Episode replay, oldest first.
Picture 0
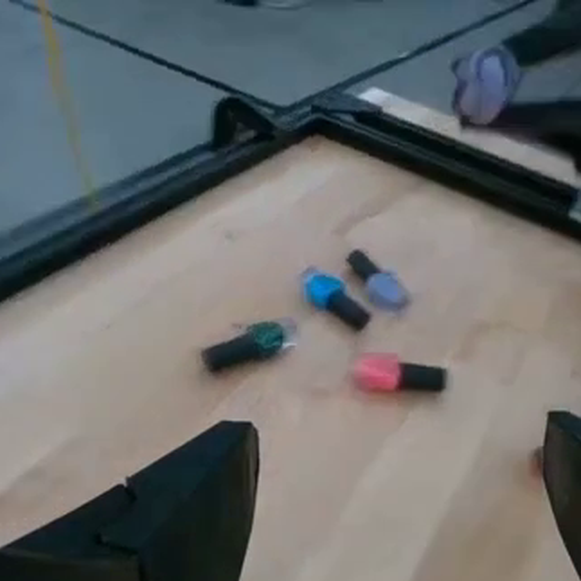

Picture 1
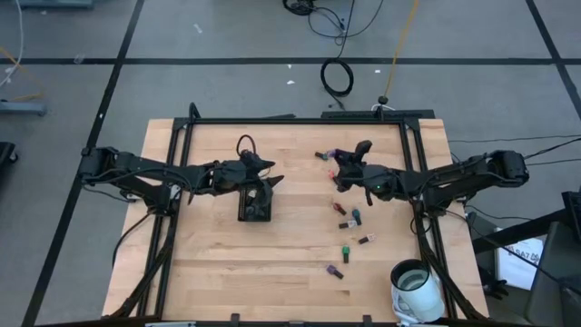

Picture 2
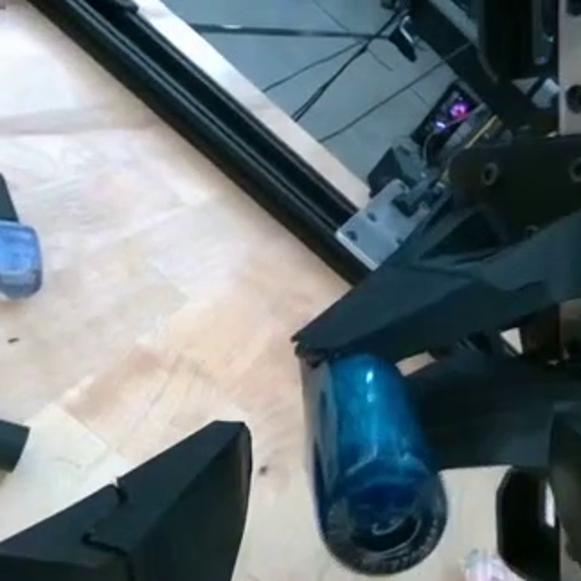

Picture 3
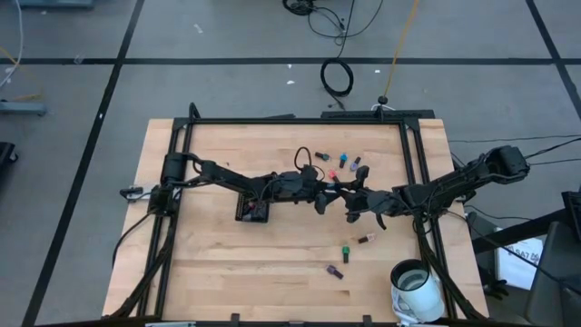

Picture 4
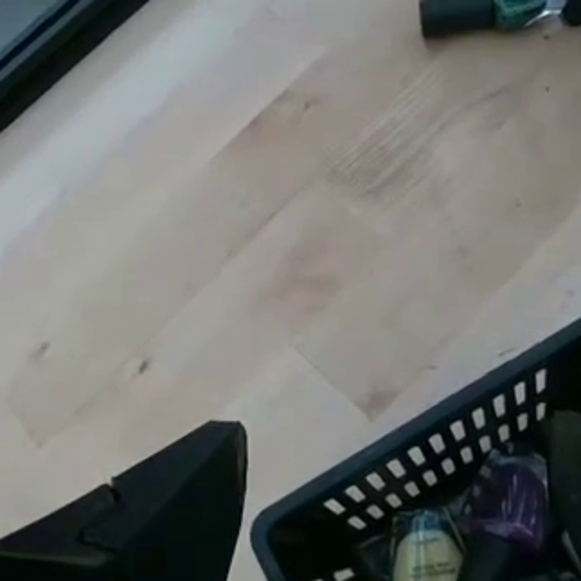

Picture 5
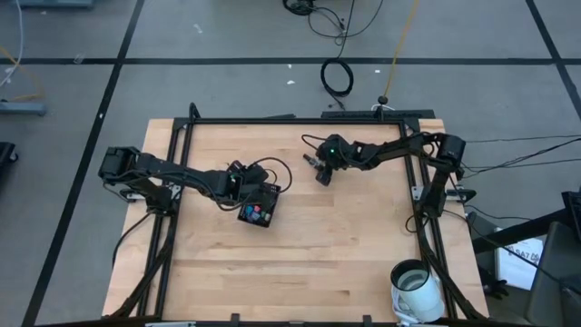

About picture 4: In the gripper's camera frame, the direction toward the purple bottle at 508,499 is down.
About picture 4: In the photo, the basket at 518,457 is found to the right of the gripper.
